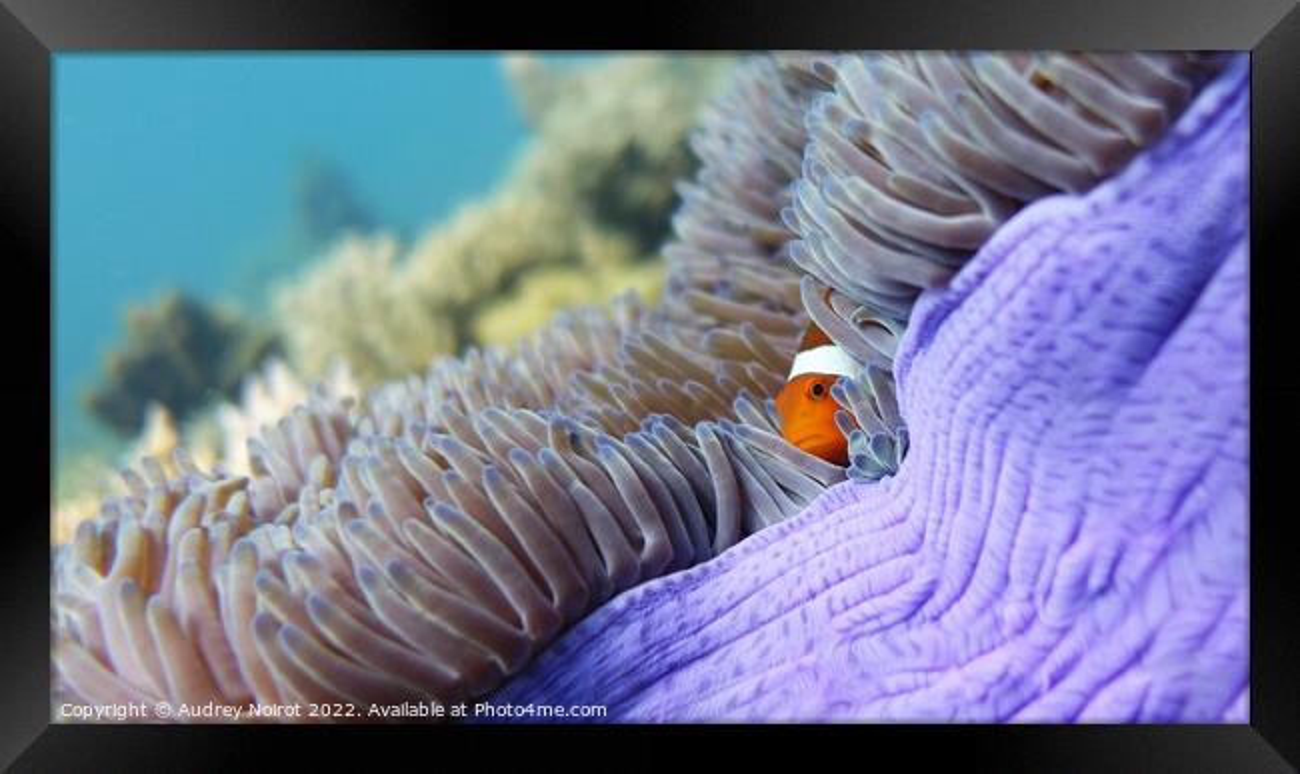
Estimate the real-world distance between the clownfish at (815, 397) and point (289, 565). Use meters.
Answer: about 0.146 meters
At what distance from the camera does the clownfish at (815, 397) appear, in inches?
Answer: about 13.1 inches
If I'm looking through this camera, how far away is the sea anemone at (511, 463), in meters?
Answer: about 0.317 meters
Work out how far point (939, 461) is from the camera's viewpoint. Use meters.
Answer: about 0.285 meters
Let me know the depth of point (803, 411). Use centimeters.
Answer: about 33.3 centimeters
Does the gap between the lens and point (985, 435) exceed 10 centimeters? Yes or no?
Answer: yes
